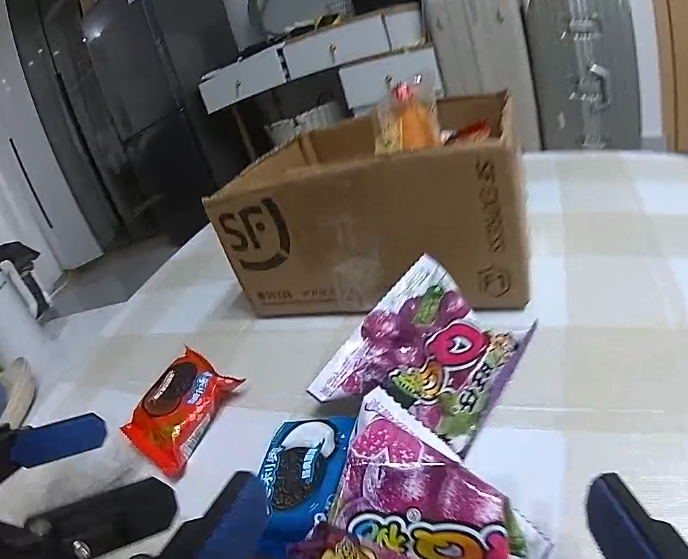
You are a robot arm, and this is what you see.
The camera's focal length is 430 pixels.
What's the camera's distance to the orange snack pack @ 407,124? No need to be exact. Don't use digits.
Answer:
twenty-nine centimetres
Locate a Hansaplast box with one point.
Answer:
not in the image
Is pixel 644,529 set back farther from the camera than pixel 117,289?
Answer:
no
Give the pixel coordinates of the cardboard box.
Answer:
379,229
